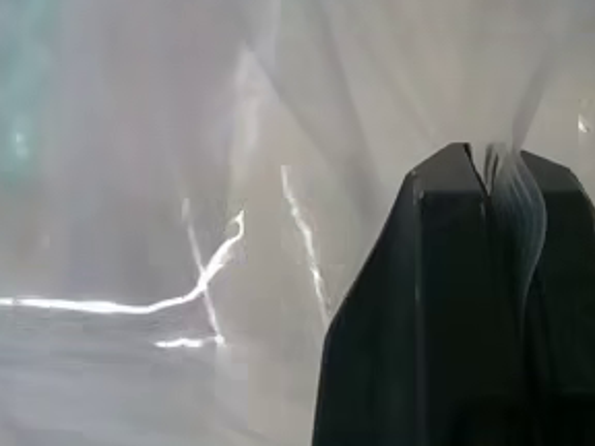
The spot at (x=360, y=296) sits 7.3 cm from the camera.
The spot at (x=439, y=168) has a depth from the camera of 8.4 cm.
From the lens, the spot at (x=441, y=209) is about 7.6 cm away.
Looking through the camera, the spot at (x=538, y=207) is about 7.5 cm away.
The Euclidean distance from the spot at (x=538, y=207) to the spot at (x=552, y=424) measures 2.1 cm.
Looking through the camera, the spot at (x=451, y=259) is about 7.1 cm away.
